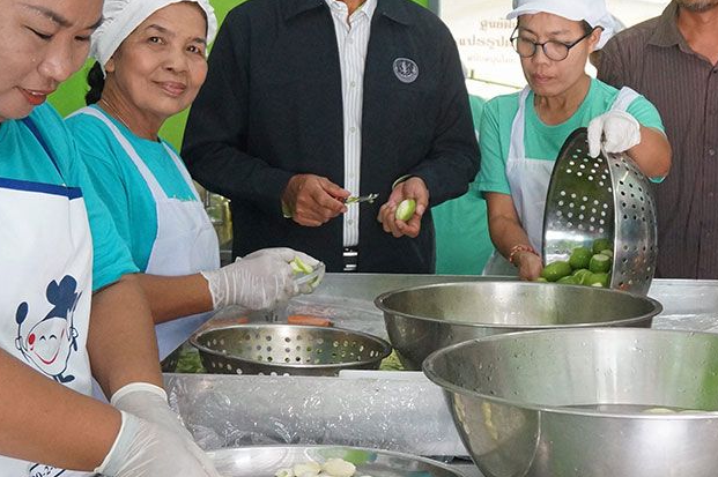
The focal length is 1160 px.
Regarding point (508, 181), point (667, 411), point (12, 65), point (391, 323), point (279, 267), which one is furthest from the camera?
point (508, 181)

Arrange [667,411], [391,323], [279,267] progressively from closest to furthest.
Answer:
[667,411], [391,323], [279,267]

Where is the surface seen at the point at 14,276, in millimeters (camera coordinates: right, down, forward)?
(-381, 43, 1356)

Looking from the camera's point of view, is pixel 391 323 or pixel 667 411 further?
pixel 391 323

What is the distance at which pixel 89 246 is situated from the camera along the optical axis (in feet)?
4.94

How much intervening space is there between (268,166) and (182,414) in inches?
47.4

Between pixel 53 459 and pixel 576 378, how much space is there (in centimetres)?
58

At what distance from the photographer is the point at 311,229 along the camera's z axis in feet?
9.15

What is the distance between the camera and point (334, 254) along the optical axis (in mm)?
2813

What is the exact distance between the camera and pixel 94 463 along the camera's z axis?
1.20 metres

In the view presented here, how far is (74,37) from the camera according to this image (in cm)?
133

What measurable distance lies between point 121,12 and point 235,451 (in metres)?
1.16

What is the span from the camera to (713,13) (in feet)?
10.2

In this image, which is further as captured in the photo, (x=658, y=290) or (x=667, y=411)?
(x=658, y=290)

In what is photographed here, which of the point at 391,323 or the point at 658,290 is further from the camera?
the point at 658,290

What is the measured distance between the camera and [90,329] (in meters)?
1.56

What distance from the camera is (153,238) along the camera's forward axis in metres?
2.21

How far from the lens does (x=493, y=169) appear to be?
279 centimetres

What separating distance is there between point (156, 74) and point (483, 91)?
13.2 ft

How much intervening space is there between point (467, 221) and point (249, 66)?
214 centimetres

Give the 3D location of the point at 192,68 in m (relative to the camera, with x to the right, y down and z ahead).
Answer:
(-0.32, -0.33, 2.31)

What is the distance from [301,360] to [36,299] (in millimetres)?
580

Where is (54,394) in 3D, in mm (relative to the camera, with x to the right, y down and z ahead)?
(-293, 152, 1176)
